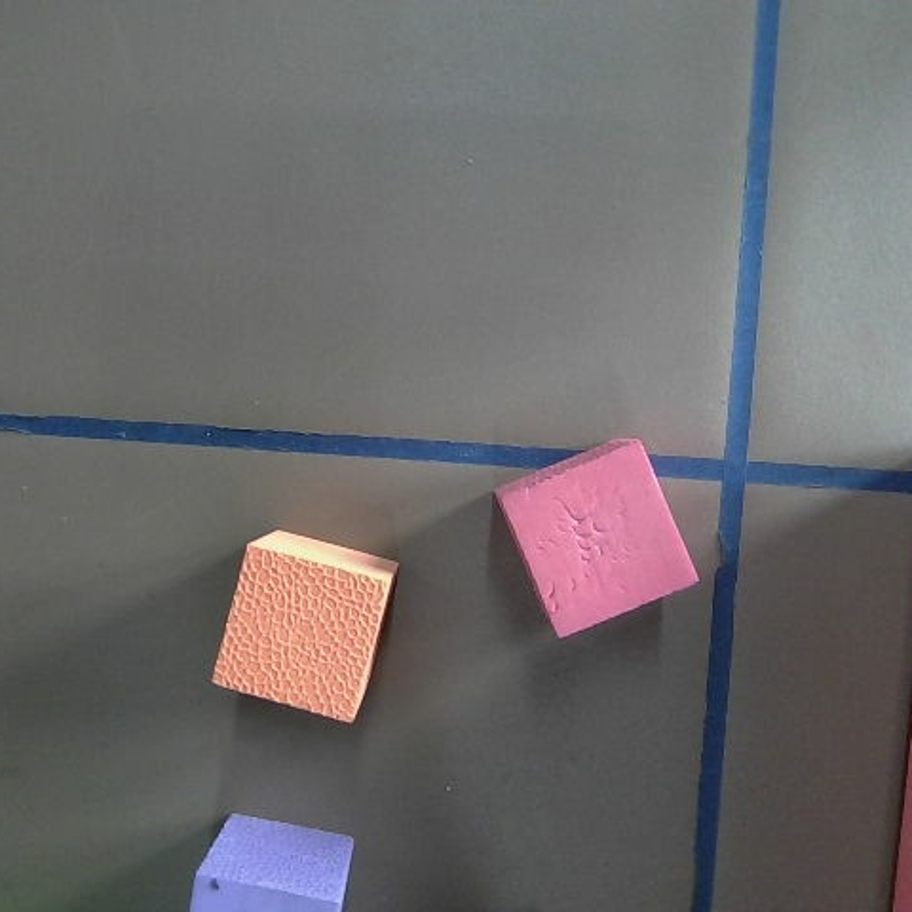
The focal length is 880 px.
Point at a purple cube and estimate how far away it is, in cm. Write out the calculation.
Location: (263, 865)
Opposite edges: (202, 863), (348, 863)
Apparent size = 348 − 202 = 146 px
Actual size ≈ 6.4 cm
Distance = focal length × actual size / apparent size = 880 × 6.4 / 146 = 38.6 cm
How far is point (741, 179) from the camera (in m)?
0.399
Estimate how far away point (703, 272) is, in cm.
40.1
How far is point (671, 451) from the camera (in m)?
0.402
